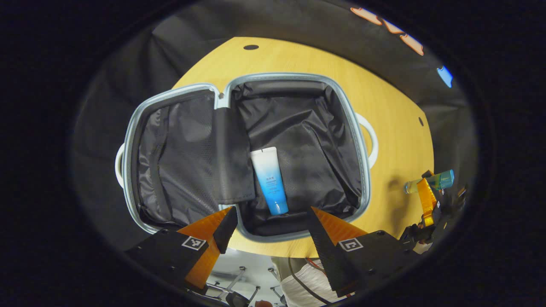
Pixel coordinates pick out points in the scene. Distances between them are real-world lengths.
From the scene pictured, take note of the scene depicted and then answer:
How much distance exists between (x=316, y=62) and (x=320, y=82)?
20.7 cm

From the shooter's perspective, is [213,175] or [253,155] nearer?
[213,175]

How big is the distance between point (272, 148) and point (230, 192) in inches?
4.58

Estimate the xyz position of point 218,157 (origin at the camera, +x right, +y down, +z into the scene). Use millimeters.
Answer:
(-77, 2, 180)

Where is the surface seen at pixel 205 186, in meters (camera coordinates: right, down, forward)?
(-0.108, 0.055, 0.194)

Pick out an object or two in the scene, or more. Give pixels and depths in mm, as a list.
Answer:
- wooden table (383, 127): 290 mm
- suitcase (251, 153): 233 mm

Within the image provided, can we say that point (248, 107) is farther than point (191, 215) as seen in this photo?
Yes

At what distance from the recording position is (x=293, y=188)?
0.769 feet

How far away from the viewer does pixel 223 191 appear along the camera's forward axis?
0.558ft

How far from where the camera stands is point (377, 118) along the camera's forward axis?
29.5cm

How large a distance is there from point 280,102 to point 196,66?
0.329m

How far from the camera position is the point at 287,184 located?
0.771 feet

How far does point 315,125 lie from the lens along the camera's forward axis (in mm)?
263

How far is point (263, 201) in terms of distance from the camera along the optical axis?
8.76 inches

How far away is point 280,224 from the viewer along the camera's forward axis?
0.642 feet

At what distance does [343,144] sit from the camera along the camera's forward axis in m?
0.236

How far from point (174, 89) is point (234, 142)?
7.86 inches
